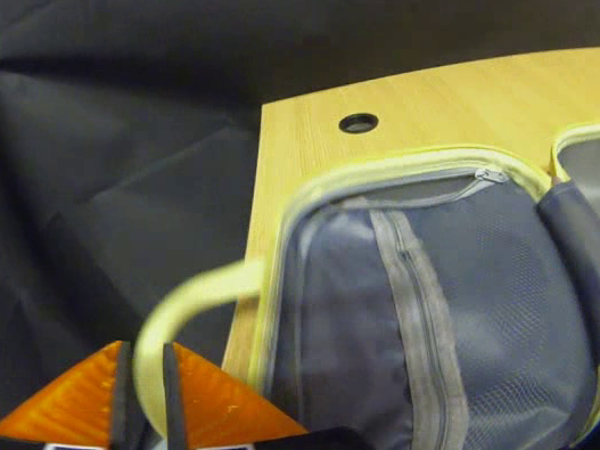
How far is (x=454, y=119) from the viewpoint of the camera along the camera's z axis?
0.505 m

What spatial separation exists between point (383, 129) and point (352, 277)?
319 millimetres

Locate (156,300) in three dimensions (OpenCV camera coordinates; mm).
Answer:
(-296, 189, 726)

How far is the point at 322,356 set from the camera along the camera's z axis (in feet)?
0.790

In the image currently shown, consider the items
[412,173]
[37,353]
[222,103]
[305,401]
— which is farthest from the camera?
[222,103]

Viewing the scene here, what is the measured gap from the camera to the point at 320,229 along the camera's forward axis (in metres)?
0.323

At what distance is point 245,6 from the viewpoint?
44.5cm

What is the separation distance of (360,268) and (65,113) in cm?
53.4

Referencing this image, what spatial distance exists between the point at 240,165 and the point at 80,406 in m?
0.616

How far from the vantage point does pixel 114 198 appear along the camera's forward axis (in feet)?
1.983

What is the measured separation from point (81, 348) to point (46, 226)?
0.273 metres

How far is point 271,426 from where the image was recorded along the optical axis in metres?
0.094

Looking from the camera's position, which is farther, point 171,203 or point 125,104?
point 171,203

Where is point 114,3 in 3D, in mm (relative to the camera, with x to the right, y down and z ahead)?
(-238, -374, 392)

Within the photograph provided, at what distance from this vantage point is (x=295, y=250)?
0.304 metres

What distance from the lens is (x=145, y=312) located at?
0.728 meters

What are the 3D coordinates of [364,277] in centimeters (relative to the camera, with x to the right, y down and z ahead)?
(5.4, 4.6, 28.5)

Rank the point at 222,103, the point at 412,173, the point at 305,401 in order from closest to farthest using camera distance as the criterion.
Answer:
the point at 305,401 → the point at 412,173 → the point at 222,103

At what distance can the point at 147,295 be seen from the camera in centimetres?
71.1

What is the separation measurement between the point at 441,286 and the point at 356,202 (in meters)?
0.114

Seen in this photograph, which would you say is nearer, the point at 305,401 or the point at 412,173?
the point at 305,401

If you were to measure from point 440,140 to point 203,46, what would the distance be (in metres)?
0.387

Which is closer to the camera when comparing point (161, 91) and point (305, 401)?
point (305, 401)
